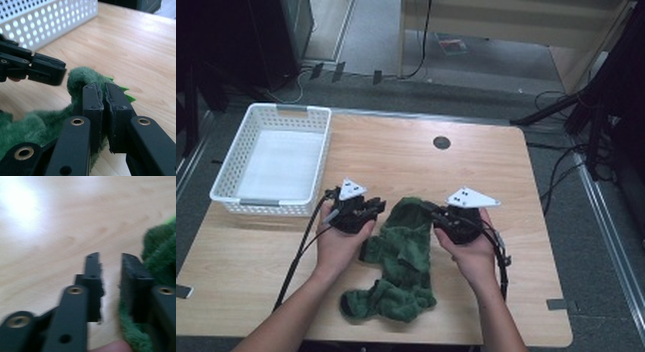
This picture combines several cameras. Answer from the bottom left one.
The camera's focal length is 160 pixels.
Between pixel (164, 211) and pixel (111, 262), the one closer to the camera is pixel (111, 262).
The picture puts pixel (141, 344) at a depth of 104 mm.
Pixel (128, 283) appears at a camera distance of 86 mm.
